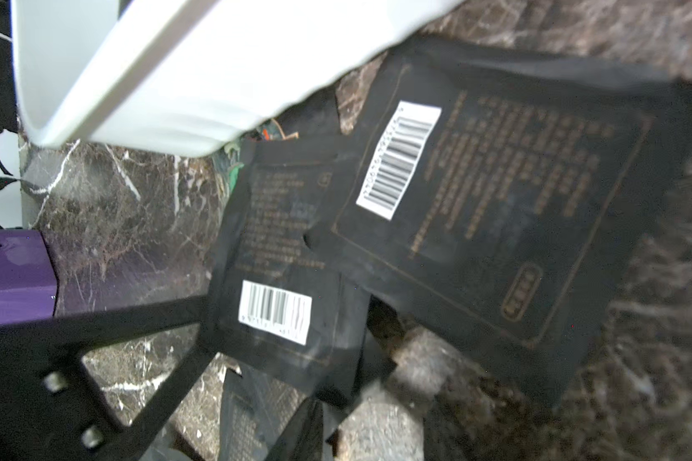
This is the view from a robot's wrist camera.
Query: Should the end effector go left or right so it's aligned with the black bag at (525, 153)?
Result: right
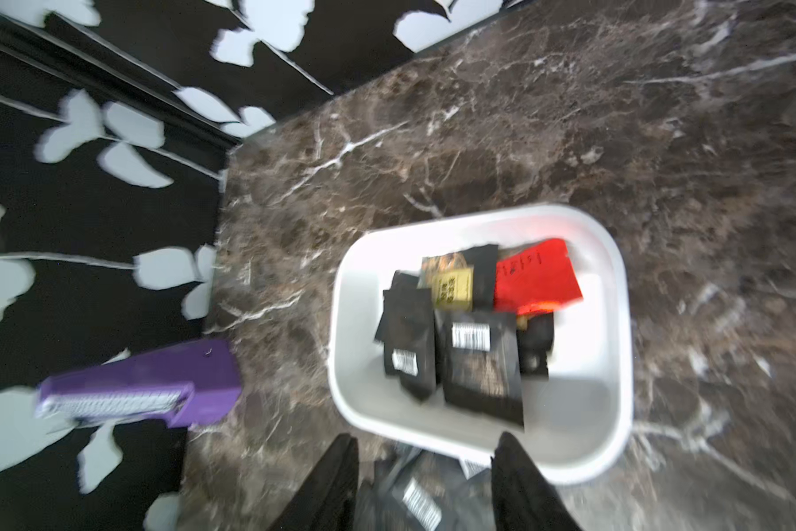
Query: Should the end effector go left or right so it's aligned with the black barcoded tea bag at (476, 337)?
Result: right
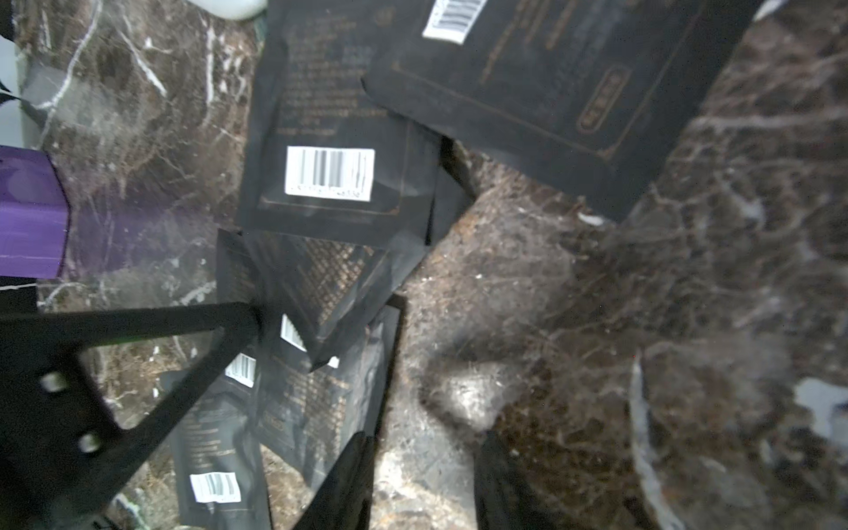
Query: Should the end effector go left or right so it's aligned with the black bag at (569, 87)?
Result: right
